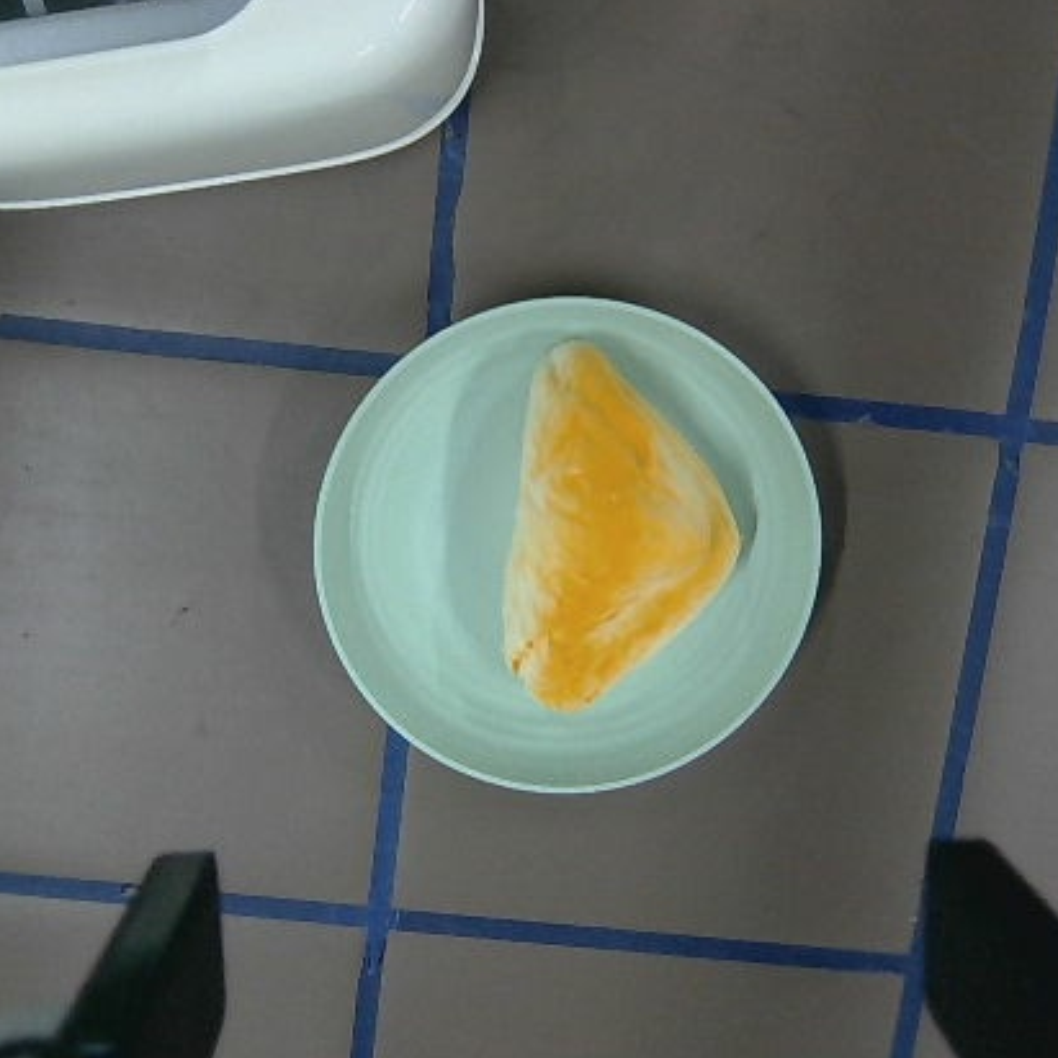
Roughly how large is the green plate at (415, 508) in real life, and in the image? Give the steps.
Actual size: about 20.0 cm
Edge pixels: (315, 545), (819, 545)
Size in the image = 819 - 315 = 504 px
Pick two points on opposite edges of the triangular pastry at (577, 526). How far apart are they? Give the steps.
Actual size: about 9.1 cm
Edge pixels: (505, 595), (677, 433)
Size in the image = sqrt((677 - 505)^2 + (595 - 433)^2) = 236 px
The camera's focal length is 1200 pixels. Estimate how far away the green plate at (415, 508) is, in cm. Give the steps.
Depth = focal length * actual size / size in the image = 1200 * 20.0 / 504 = 47.6 cm
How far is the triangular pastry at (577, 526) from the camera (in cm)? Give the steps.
Depth = focal length * actual size / size in the image = 1200 * 9.1 / 236 = 46.3 cm
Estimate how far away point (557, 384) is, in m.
0.451
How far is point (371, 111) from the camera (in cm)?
35.9
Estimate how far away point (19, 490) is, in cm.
48.8
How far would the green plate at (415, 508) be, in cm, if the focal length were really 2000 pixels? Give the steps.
Depth = focal length * actual size / size in the image = 2000 * 20.0 / 504 = 79.4 cm
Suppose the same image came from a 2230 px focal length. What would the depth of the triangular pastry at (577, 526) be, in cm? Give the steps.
Depth = focal length * actual size / size in the image = 2230 * 9.1 / 236 = 86.0 cm
